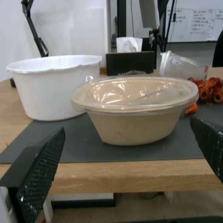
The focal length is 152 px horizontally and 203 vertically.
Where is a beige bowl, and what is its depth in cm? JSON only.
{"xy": [136, 123], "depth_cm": 20.7}
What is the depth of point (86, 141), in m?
0.265
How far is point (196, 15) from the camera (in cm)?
232.2
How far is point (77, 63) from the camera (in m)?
0.474
